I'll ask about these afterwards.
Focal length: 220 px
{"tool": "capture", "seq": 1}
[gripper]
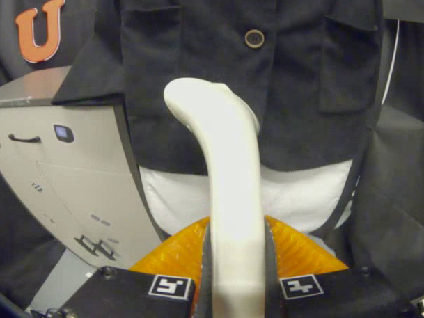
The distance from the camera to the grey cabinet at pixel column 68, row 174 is 421 mm.
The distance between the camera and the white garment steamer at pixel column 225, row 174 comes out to 121 mm.
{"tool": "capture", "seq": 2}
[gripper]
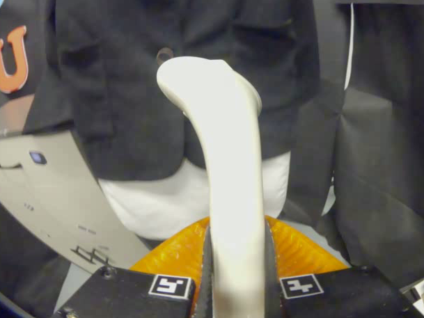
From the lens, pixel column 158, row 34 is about 241 mm away.
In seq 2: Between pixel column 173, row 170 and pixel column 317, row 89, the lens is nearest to pixel column 173, row 170.
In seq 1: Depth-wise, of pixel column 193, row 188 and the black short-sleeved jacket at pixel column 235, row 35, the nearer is the black short-sleeved jacket at pixel column 235, row 35.
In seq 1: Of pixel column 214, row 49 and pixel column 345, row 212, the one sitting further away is pixel column 345, row 212.
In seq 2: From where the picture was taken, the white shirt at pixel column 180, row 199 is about 379 mm away.
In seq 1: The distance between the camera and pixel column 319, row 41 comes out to 220 mm.
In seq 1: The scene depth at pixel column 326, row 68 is 238 mm.
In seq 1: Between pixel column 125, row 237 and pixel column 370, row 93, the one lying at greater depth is pixel column 125, row 237.
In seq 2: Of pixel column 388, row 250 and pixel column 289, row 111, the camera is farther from pixel column 388, row 250.
